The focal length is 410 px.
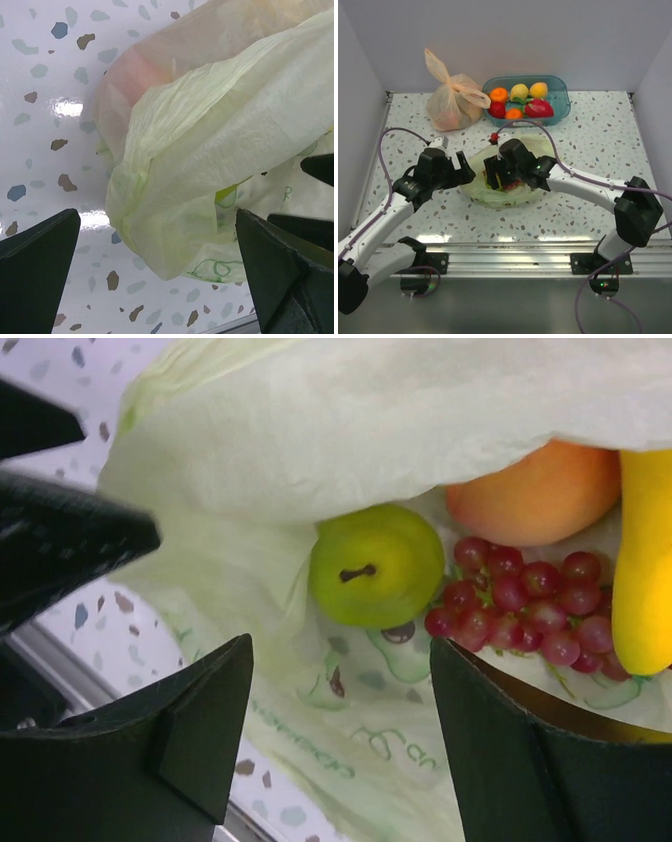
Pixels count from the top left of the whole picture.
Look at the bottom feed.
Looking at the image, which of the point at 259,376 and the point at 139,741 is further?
the point at 259,376

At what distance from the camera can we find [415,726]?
25.9 cm

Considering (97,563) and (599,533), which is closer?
(97,563)

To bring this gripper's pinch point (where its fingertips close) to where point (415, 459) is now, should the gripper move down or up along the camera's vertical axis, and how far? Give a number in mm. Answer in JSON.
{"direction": "up", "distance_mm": 51}

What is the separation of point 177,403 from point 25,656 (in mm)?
319

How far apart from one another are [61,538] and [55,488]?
1.3 cm

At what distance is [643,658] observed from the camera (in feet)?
0.52

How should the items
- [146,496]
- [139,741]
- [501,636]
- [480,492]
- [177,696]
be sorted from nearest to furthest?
[139,741], [177,696], [146,496], [480,492], [501,636]

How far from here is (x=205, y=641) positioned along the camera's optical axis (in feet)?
0.62

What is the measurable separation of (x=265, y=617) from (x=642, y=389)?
16.9cm

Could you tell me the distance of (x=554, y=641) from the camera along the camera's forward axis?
206mm

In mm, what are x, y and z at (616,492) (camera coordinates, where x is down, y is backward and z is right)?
(-45, -176, 117)

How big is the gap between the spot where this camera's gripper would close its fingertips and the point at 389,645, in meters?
0.12

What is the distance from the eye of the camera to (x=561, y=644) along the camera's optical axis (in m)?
0.20

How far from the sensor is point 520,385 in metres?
0.09

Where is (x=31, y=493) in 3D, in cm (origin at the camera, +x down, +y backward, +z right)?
(-2.5, -10.0, -7.7)

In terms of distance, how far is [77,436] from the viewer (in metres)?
0.18

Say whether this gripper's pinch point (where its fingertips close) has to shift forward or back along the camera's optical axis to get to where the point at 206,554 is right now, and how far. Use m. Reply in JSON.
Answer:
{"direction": "forward", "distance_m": 0.038}

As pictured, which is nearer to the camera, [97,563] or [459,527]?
[97,563]

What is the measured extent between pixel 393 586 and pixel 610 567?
0.11 meters

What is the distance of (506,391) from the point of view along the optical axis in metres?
0.09

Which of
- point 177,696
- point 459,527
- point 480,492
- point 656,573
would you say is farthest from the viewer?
point 459,527

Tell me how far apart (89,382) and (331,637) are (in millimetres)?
259

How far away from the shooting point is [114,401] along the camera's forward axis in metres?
0.30

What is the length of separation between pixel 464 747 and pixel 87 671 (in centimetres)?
32.6

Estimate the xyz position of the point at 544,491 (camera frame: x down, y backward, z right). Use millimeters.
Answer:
(-45, -176, 86)

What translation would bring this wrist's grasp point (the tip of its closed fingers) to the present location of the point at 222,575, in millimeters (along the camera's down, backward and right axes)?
(-28, -46, -56)
